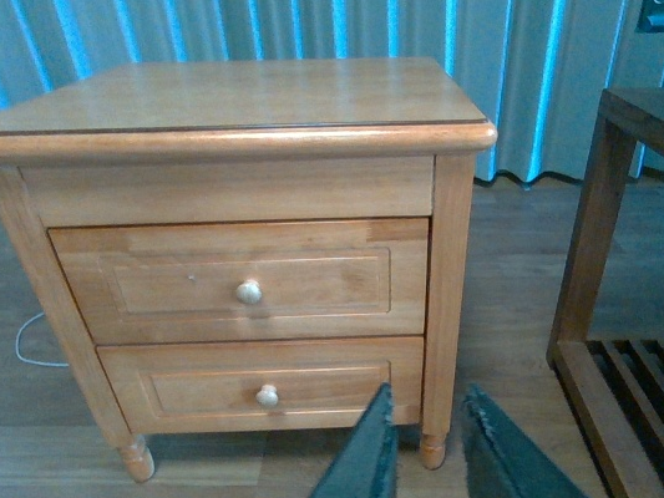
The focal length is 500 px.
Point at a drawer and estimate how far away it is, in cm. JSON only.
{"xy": [172, 389], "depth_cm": 59.5}
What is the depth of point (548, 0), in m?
1.36
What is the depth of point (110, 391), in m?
0.59
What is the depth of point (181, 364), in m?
0.57
